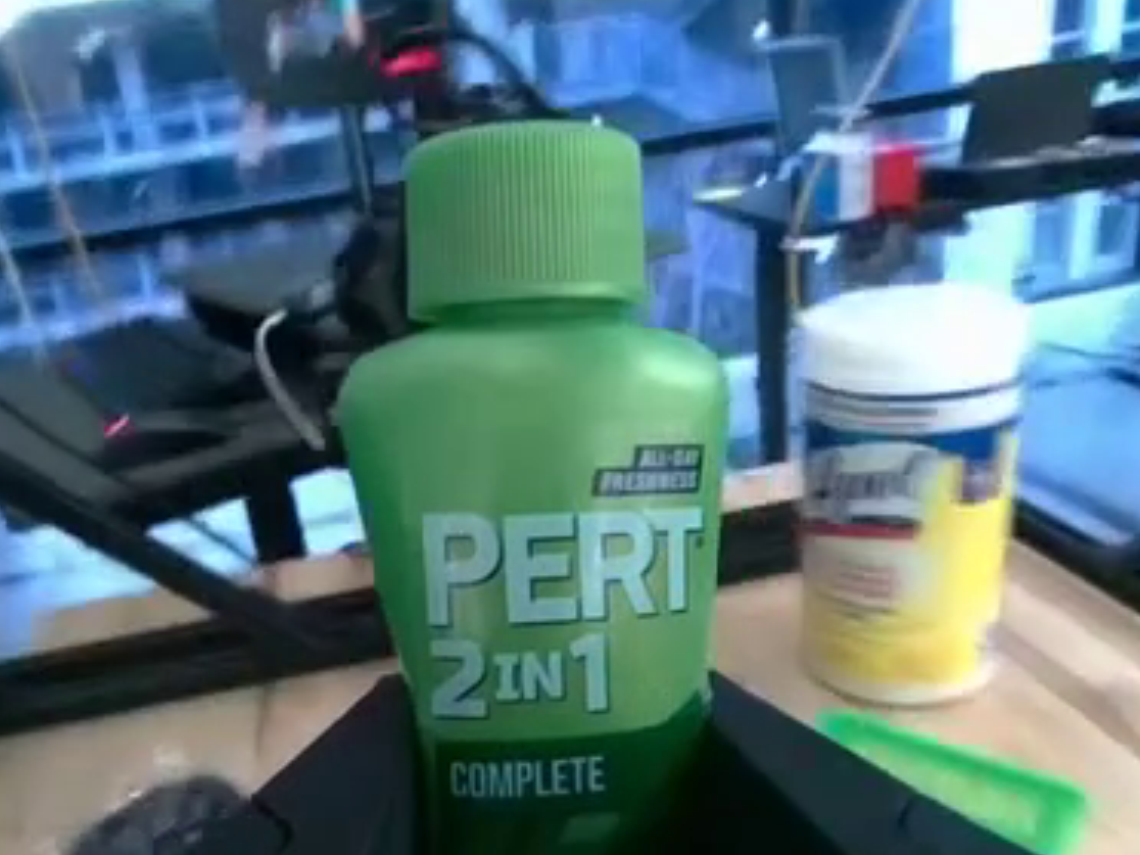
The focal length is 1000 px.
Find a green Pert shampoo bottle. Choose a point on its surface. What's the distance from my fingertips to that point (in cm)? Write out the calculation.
Where the fingertips would meet: pixel (563, 707), depth ≈ 10.9 cm
Green Pert shampoo bottle: pixel (531, 418), depth ≈ 8.1 cm
Forward = object depth − fingertip depth = 8.1 − 10.9 = -2.8 cm
Right of the fingertips ≈ -0.5 cm
Down from the fingertips ≈ -2.8 cm
Straight-line distance = √(forward² + right² + down²) = √((-2.8)² + (-0.5)² + (-2.8)²) = 4.0 cm
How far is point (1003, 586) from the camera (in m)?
0.639
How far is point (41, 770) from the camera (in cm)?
60.4
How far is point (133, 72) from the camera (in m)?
3.004
